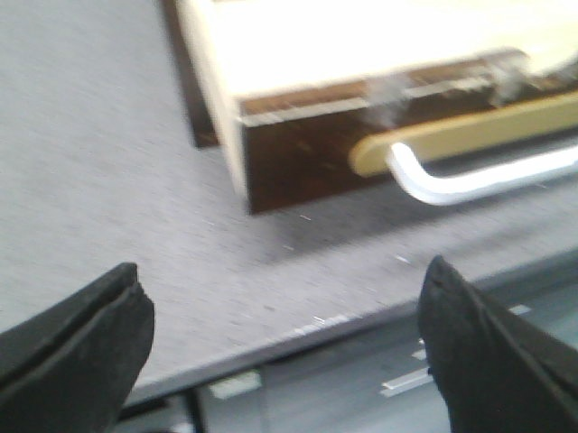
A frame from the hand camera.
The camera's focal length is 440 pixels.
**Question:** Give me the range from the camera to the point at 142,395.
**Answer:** Around 300mm.

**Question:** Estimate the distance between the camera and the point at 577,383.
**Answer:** Around 64mm.

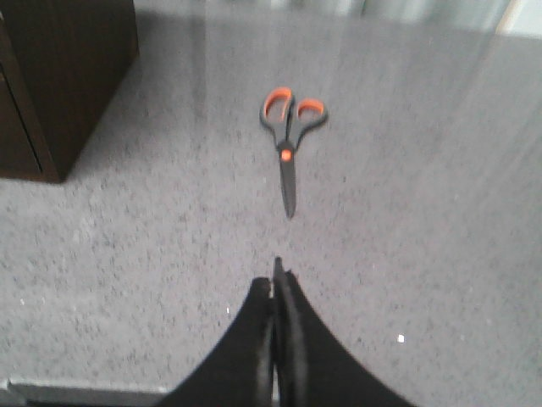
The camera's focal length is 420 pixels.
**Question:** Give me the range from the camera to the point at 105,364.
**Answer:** Around 278mm.

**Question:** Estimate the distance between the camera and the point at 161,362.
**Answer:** Around 282mm.

